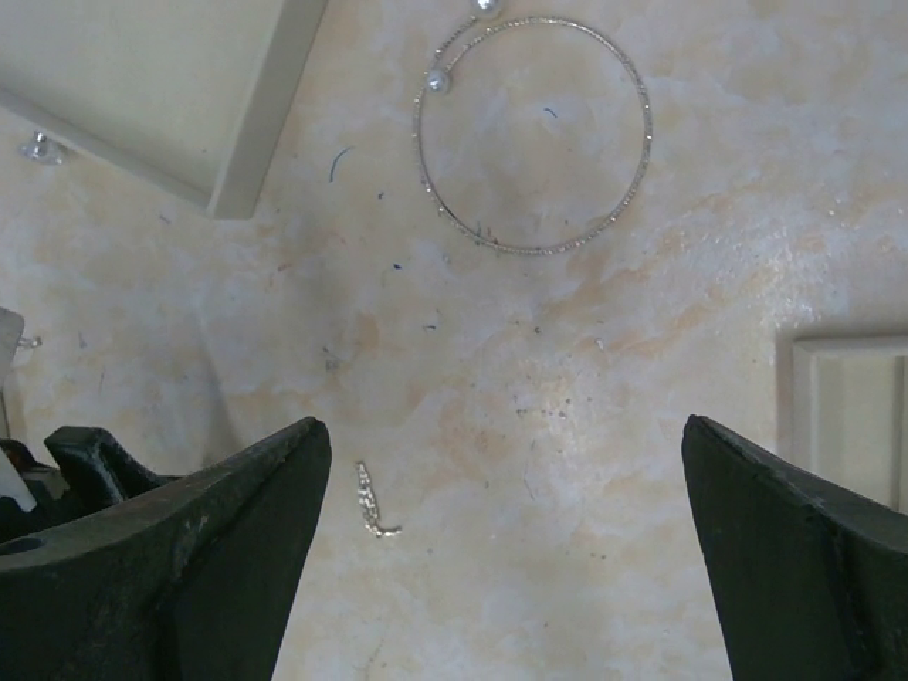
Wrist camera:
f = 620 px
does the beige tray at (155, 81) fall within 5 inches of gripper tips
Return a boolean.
false
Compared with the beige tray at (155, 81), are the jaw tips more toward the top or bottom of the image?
bottom
